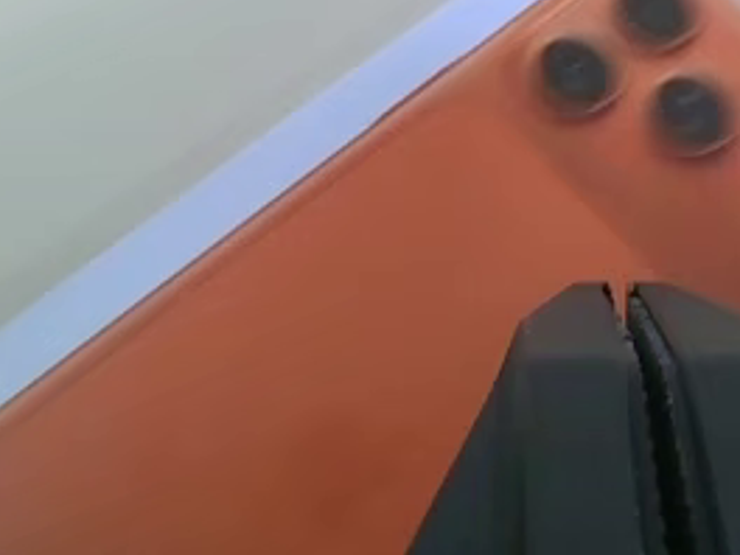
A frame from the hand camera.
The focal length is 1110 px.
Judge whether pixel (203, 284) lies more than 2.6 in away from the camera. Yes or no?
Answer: Yes
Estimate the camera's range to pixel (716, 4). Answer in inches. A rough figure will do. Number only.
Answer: 7
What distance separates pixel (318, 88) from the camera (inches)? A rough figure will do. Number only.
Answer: 8
